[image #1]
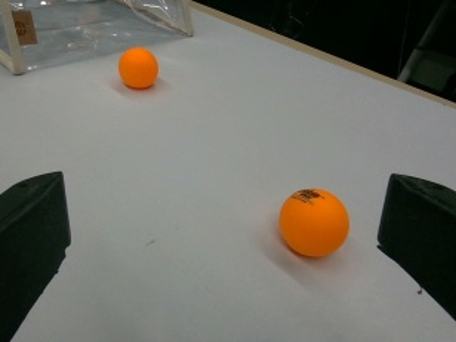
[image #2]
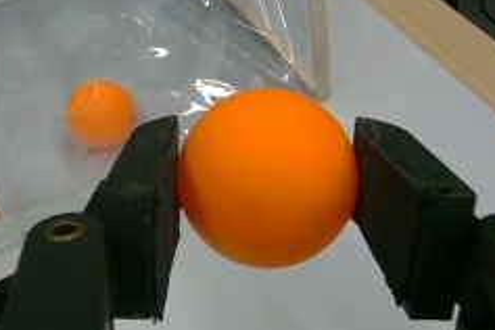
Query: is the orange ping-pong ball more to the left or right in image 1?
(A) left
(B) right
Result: (B)
